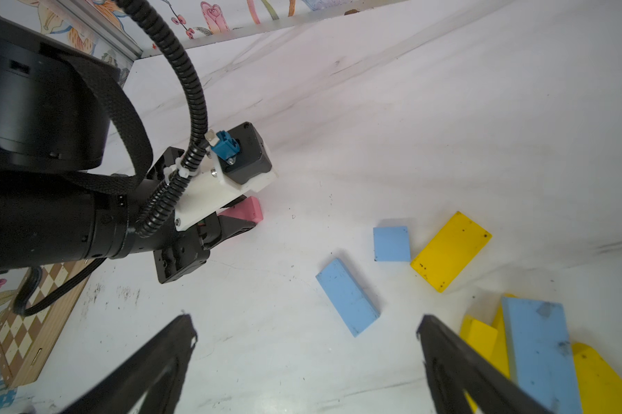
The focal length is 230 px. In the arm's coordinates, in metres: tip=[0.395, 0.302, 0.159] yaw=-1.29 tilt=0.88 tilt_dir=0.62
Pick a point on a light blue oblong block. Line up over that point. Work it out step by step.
Light blue oblong block: at (347, 296)
Spot straight below the gripper: (359, 310)
Gap right in the picture ≈ -0.010 m
Gap up in the picture ≈ 0.010 m
Picture right, in the arm's axes = (cos(yaw), sin(yaw)) = (cos(-1.29), sin(-1.29)) = (0.277, -0.961)
Picture up, in the arm's axes = (-sin(yaw), cos(yaw)) = (0.961, 0.277)
Move = gap right × picture right + gap up × picture up = -0.010 × (0.277, -0.961) + 0.010 × (0.961, 0.277) = (0.007, 0.012) m
Goal = tip + move = (0.395, 0.302) + (0.007, 0.012) = (0.402, 0.314) m
Distance to move = √(0.007² + 0.012²) = 0.014 m
Lined up before moving (within 0.02 m)? 0.014 < 0.02, so yes
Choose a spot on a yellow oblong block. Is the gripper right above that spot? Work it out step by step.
Yellow oblong block: at (450, 250)
Spot straight below the gripper: (359, 310)
Gap right in the picture ≈ 0.080 m
Gap up in the picture ≈ 0.045 m
Picture right, in the arm's axes = (cos(yaw), sin(yaw)) = (cos(-1.29), sin(-1.29)) = (0.277, -0.961)
Picture up, in the arm's axes = (-sin(yaw), cos(yaw)) = (0.961, 0.277)
Move = gap right × picture right + gap up × picture up = 0.080 × (0.277, -0.961) + 0.045 × (0.961, 0.277) = (0.065, -0.064) m
Goal = tip + move = (0.395, 0.302) + (0.065, -0.064) = (0.460, 0.238) m
Distance to move = √(0.065² + (-0.064)²) = 0.091 m
Lined up (within 0.02 m)? 0.091 ≥ 0.02, so no
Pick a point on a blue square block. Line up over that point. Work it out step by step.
Blue square block: at (391, 244)
Spot straight below the gripper: (359, 310)
Gap right in the picture ≈ 0.034 m
Gap up in the picture ≈ 0.053 m
Picture right, in the arm's axes = (cos(yaw), sin(yaw)) = (cos(-1.29), sin(-1.29)) = (0.277, -0.961)
Picture up, in the arm's axes = (-sin(yaw), cos(yaw)) = (0.961, 0.277)
Move = gap right × picture right + gap up × picture up = 0.034 × (0.277, -0.961) + 0.053 × (0.961, 0.277) = (0.060, -0.018) m
Goal = tip + move = (0.395, 0.302) + (0.060, -0.018) = (0.455, 0.284) m
Distance to move = √(0.060² + (-0.018)²) = 0.063 m
Lined up before moving (within 0.02 m)? 0.063 ≥ 0.02, so no
